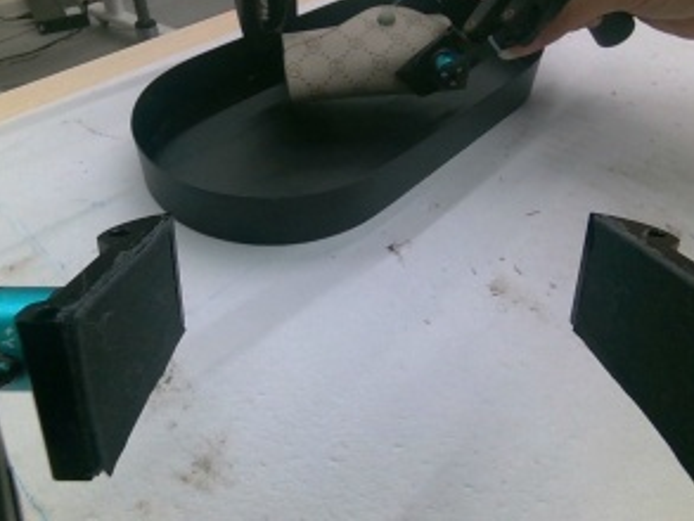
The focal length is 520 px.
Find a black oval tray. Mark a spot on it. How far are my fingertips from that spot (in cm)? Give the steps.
Where the fingertips would meet: at (375, 271), depth ≈ 11.4 cm
Black oval tray: at (273, 171), depth ≈ 28.9 cm
Forward = object depth − fingertip depth = 28.9 − 11.4 = 17.5 cm
Right of the fingertips ≈ -4.2 cm
Down from the fingertips ≈ -4.4 cm
Straight-line distance = √(forward² + right² + down²) = √(17.5² + (-4.2)² + (-4.4)²) = 18.5 cm
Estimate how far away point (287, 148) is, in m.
0.305
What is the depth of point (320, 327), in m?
0.216
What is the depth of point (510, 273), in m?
0.239
